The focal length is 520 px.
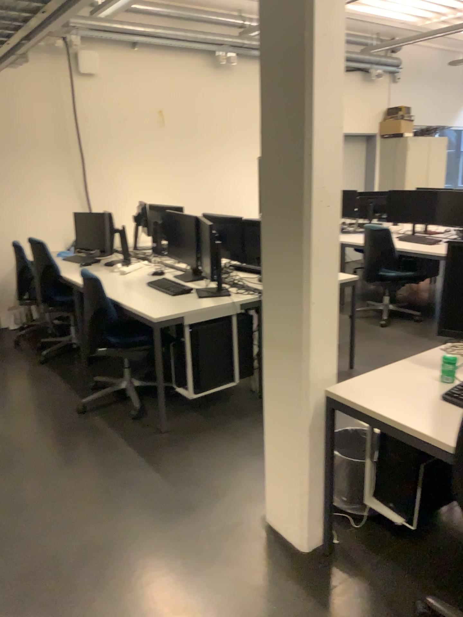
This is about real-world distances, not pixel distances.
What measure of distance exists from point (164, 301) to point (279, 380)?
139cm

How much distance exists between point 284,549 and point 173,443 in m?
1.03

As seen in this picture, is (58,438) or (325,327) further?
(58,438)

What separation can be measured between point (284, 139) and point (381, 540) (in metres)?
1.66

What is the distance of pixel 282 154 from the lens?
1828mm

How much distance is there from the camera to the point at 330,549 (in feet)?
6.97

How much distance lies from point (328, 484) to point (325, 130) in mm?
1361

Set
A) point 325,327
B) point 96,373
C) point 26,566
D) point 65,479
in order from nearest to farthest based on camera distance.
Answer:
point 325,327
point 26,566
point 65,479
point 96,373

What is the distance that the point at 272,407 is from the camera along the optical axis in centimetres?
213

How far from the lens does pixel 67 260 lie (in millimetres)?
4543

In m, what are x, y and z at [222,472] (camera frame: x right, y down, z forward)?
(-0.04, 0.89, 2.68)

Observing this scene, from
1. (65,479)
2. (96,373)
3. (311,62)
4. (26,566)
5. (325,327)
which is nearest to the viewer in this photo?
(311,62)

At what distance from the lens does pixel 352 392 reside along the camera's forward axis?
189 cm

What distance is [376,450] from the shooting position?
214 centimetres

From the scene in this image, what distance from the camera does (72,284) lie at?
14.0 ft

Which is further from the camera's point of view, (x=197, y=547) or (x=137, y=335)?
(x=137, y=335)

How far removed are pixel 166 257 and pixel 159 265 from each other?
17 cm

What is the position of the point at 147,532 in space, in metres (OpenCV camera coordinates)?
(-0.36, 1.01, 2.25)

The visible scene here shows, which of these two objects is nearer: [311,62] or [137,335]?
[311,62]

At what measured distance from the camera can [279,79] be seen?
5.81 ft

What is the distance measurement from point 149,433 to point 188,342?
1.95ft

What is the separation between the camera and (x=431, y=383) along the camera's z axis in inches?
76.3

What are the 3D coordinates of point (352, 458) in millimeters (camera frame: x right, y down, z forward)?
(537, 690, 2281)
